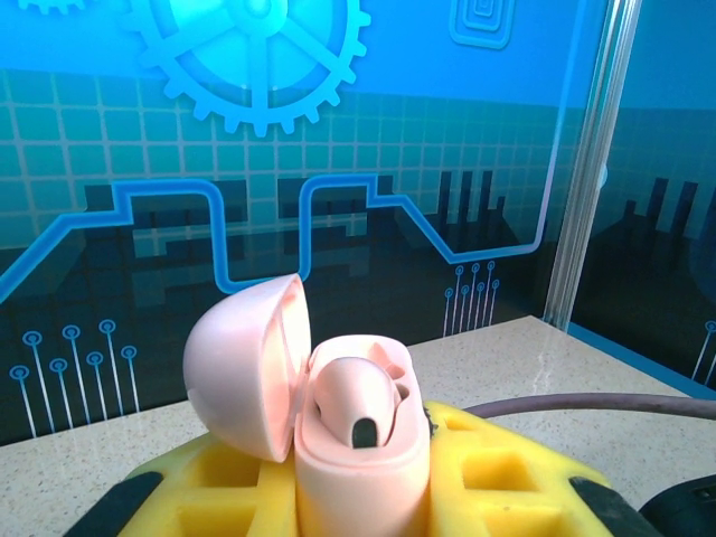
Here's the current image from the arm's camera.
camera to pixel (698, 160) distance pls
[centimeters]
66 cm

Please report the distance between the lens and pixel (477, 375). [centimeters]
68 cm

How far into the scene is pixel (698, 327), counting from the camera in centimeters?
69 cm

